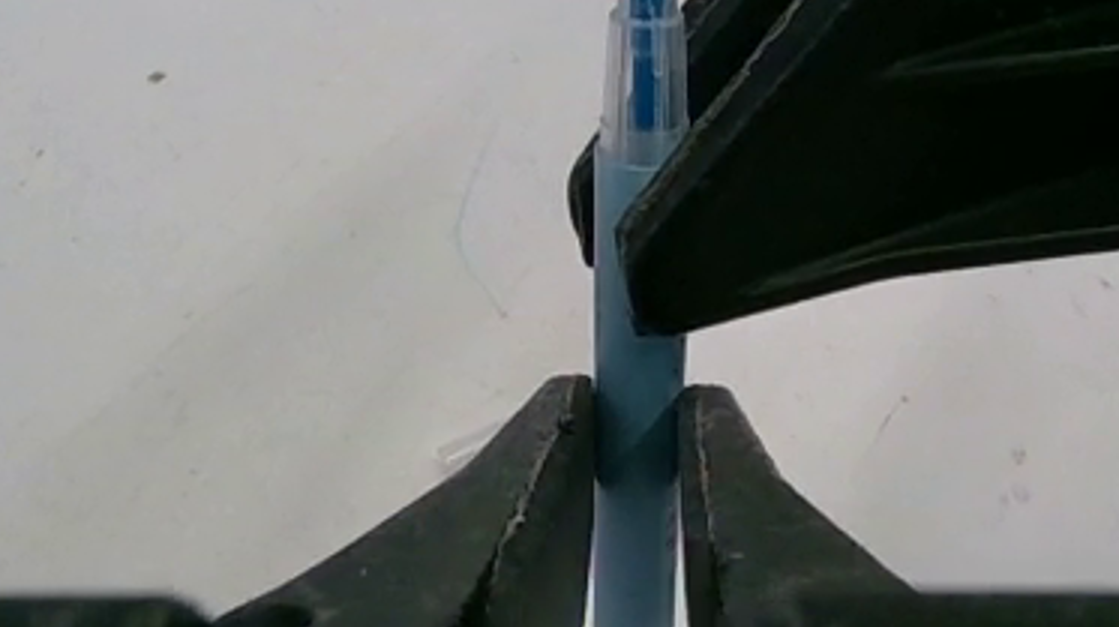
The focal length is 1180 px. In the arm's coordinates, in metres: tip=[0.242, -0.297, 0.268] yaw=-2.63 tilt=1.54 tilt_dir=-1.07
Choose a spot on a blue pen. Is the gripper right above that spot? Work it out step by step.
Blue pen: at (646, 94)
Spot straight below the gripper: (637, 410)
Offset right in the picture ≈ -0.005 m
Offset up in the picture ≈ 0.016 m
Picture right, in the arm's axes = (cos(yaw), sin(yaw)) = (cos(-2.63), sin(-2.63)) = (-0.872, -0.490)
Picture up, in the arm's axes = (-sin(yaw), cos(yaw)) = (0.490, -0.872)
Move = offset right · picture right + offset up · picture up = -0.005 · (-0.872, -0.490) + 0.016 · (0.490, -0.872) = (0.012, -0.012) m
Goal = tip + move = (0.242, -0.297) + (0.012, -0.012) = (0.254, -0.309) m
Length of the move = √(0.012² + (-0.012)²) = 0.017 m
Lined up (within 0.02 m)? 0.017 < 0.02, so yes
